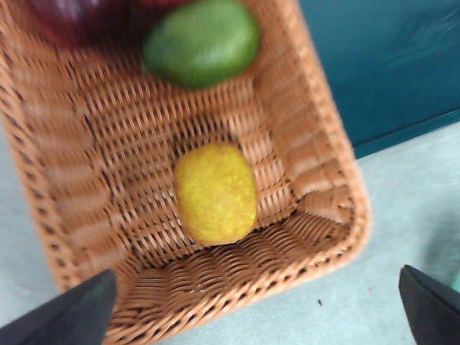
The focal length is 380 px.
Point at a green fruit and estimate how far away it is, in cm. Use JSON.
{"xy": [202, 40], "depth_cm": 25.1}
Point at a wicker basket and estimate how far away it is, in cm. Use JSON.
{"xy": [321, 164], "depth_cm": 26.8}
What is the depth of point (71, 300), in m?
0.100
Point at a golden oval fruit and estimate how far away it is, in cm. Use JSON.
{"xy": [215, 194], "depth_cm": 24.7}
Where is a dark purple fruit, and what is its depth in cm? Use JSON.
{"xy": [71, 4], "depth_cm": 23.7}
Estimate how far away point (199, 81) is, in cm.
26.4
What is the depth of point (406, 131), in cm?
33.0
